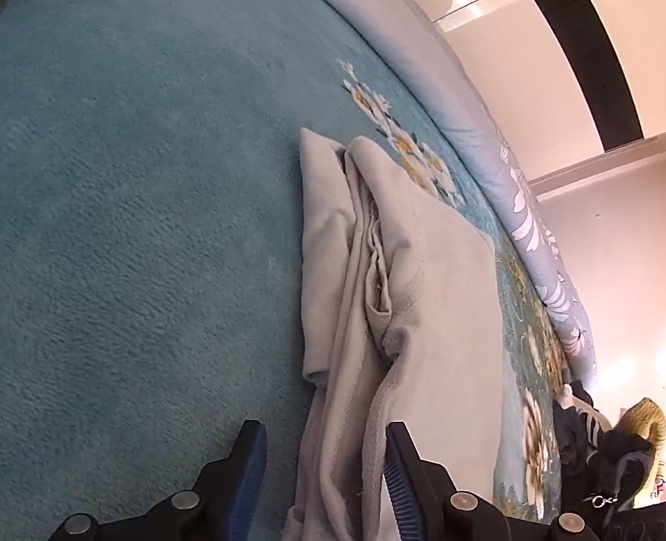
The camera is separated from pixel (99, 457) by 0.070 m.
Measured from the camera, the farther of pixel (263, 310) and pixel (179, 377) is pixel (263, 310).
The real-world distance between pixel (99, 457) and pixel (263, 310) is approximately 0.078 m.
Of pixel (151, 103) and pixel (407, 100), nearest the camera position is pixel (151, 103).
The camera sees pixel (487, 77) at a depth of 1.494 m.
